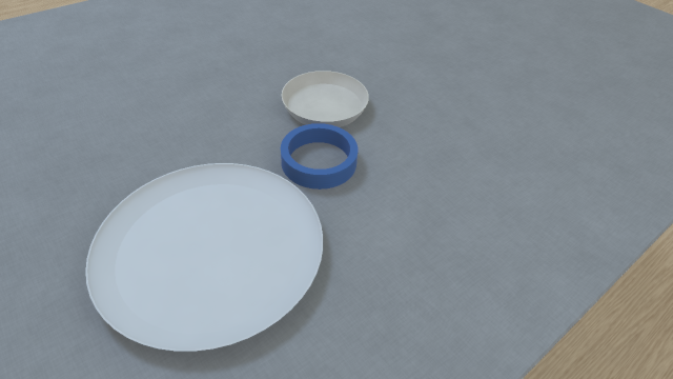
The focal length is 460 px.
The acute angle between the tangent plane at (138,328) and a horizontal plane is 27 deg.
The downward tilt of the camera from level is 46 deg.
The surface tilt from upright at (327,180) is 0 deg.
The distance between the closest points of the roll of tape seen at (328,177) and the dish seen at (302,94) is 10 millimetres.
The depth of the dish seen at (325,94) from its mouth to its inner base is 17 millimetres.
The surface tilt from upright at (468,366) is 90 deg.
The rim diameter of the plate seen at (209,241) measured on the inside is 228 millimetres.
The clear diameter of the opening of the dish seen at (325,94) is 120 millimetres.
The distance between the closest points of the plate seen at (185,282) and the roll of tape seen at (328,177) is 15 millimetres.
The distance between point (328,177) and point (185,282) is 194 millimetres.
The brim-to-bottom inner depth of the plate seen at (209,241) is 13 millimetres.
